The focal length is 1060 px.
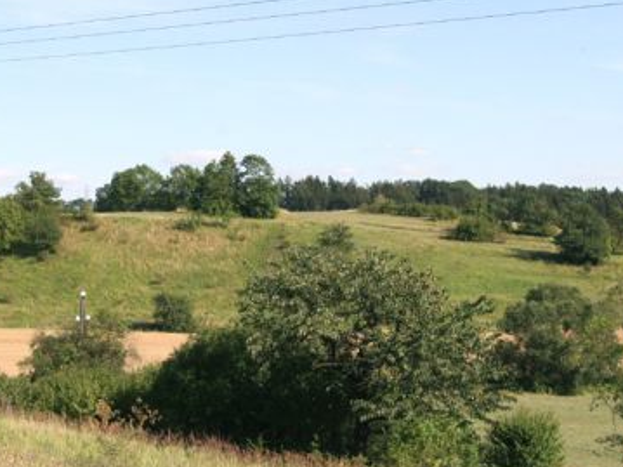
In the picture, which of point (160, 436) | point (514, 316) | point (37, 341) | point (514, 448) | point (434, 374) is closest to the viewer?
point (160, 436)

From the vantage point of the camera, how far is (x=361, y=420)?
26.5 m

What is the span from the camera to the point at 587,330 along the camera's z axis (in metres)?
19.5

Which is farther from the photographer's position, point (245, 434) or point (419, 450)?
point (245, 434)

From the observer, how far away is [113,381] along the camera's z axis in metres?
31.3

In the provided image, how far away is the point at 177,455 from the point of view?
51.1ft

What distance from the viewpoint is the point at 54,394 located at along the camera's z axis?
30.3m

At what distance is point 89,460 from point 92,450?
5.45ft

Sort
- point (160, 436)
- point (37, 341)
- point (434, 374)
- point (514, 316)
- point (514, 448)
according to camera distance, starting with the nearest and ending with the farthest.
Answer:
1. point (160, 436)
2. point (434, 374)
3. point (514, 448)
4. point (37, 341)
5. point (514, 316)

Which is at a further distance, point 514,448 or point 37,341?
point 37,341

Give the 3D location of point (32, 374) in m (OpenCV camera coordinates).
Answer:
(-9.76, 4.92, 37.20)

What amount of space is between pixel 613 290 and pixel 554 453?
45.7 ft

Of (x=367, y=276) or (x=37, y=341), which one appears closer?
(x=367, y=276)

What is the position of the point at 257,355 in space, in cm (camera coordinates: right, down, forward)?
(-141, 320, 2779)

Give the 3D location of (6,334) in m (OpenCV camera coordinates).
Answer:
(-20.48, 6.76, 71.46)

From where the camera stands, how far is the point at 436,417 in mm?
25373

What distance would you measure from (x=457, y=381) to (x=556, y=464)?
330 inches

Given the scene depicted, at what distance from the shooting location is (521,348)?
65.3 m

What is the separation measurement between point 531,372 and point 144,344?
77.5 ft

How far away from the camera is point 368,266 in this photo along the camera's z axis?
27662 mm

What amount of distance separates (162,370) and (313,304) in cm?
607

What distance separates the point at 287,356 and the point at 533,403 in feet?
104

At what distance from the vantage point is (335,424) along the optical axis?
28.8 m
